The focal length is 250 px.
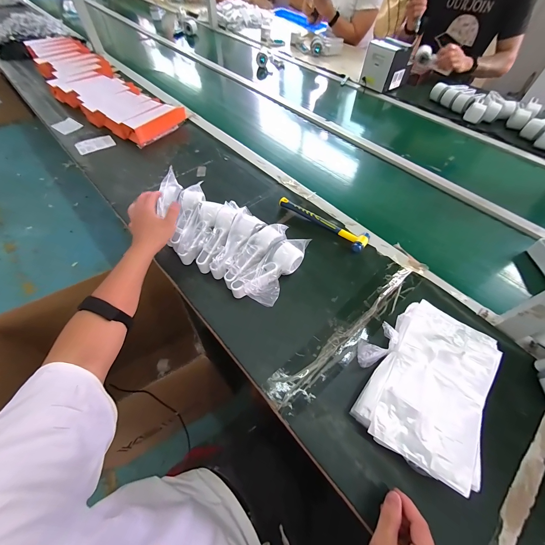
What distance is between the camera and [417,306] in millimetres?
452

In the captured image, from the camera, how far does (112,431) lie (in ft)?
1.056

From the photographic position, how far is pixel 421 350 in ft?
1.330

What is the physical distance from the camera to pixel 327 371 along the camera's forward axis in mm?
446

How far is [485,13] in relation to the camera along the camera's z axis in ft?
3.518

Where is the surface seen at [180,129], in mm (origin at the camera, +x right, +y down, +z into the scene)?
(-332, -515, 909)

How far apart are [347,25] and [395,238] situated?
149.8cm

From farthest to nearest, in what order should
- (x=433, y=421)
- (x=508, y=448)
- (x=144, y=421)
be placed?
(x=144, y=421) > (x=508, y=448) > (x=433, y=421)

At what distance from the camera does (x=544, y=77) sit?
1.544 meters

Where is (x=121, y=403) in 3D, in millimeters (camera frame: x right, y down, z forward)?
(-466, 405, 776)

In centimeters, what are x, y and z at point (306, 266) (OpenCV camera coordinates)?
(7.7, -1.3, 57.3)

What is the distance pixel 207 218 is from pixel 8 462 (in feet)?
1.551

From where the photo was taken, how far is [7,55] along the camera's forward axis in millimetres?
1242

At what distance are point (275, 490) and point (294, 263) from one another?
44.9 cm

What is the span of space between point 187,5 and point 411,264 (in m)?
2.542

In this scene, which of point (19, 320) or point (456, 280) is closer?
point (456, 280)

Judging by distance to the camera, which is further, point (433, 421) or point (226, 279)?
point (226, 279)

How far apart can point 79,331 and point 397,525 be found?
0.488 metres

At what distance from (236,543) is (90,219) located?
184.2 cm

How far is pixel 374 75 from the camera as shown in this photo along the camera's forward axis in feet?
3.398

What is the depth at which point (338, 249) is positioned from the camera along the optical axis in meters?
0.594

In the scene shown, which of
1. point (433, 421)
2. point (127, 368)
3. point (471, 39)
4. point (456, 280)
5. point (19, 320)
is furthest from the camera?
point (471, 39)
